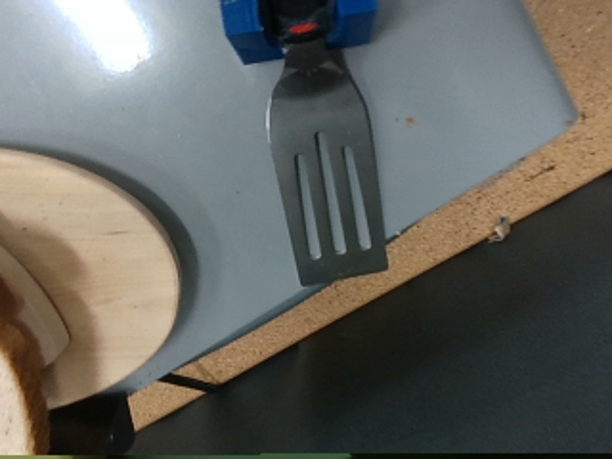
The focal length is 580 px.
Estimate, in the real 3D scene, the distance from point (132, 324) to point (398, 259). Measure in cm. Format: JSON -> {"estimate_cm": 32.1}
dist point (417, 259) to point (142, 306) (cm)? Format: JSON -> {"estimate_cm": 32.9}
How much larger is the depth of point (398, 259) than that of point (132, 324) (cm)? Format: JSON -> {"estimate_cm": 28.1}
Which is nearer to us in this shot, point (364, 329) or point (142, 306)? Format: JSON -> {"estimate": "point (142, 306)"}
the camera and point (417, 259) more than 30 cm apart? Format: JSON -> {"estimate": true}
Point (165, 155) is how far from the camera (cm)? Format: JSON -> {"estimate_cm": 24.8}
